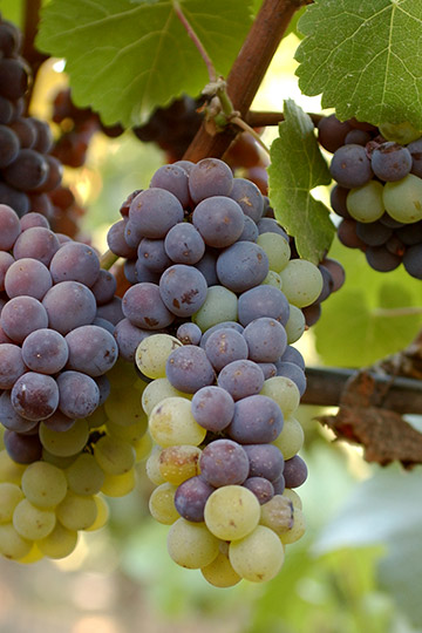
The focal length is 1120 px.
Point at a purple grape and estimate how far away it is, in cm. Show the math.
Location: (256, 421)
Opposite edges: (229, 434), (280, 409)
Size in the image = √((280 - 229)² + (434 - 409)²) = 57 px
Physical size ≈ 1.5 cm
Depth = focal length × physical size / size in the image = 1120 × 1.5 / 57 = 29.5 cm
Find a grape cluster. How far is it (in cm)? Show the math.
Location: (217, 366)
Opposite edges: (196, 165), (238, 580)
Size in the image = √((238 - 196)² + (580 - 165)²) = 417 px
Physical size ≈ 11.8 cm
Depth = focal length × physical size / size in the image = 1120 × 11.8 / 417 = 31.7 cm
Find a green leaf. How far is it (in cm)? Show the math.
Location: (299, 184)
Opposite edges: (287, 100), (311, 260)
Size in the image = √((311 - 287)² + (260 - 100)²) = 162 px
Physical size ≈ 5.5 cm
Depth = focal length × physical size / size in the image = 1120 × 5.5 / 162 = 38.0 cm
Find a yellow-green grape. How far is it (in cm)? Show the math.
Location: (257, 555)
Opposite edges: (237, 572), (278, 537)
Size in the image = √((278 - 237)² + (572 - 537)²) = 54 px
Physical size ≈ 1.4 cm
Depth = focal length × physical size / size in the image = 1120 × 1.4 / 54 = 29.0 cm
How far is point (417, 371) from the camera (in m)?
0.470
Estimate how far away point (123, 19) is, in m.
0.449
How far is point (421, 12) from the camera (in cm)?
35.5
